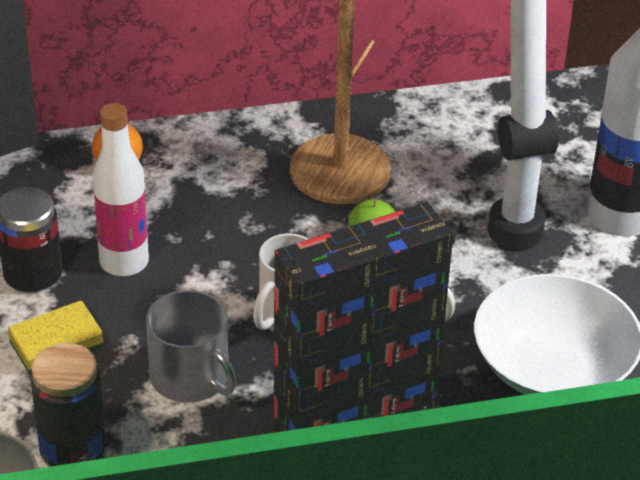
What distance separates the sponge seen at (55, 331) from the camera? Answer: Its depth is about 2.08 metres.
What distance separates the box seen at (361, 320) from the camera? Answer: Its depth is about 1.87 metres.
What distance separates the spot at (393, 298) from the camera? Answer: Its depth is about 1.87 metres.
